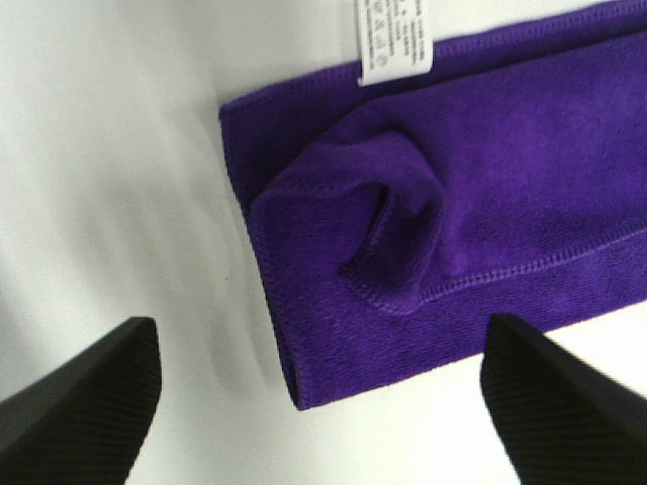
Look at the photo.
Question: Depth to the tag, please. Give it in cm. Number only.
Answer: 18.6

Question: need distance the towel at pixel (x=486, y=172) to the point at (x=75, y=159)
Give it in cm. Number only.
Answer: 14.9

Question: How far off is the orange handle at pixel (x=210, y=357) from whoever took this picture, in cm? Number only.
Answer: orange handle not visible

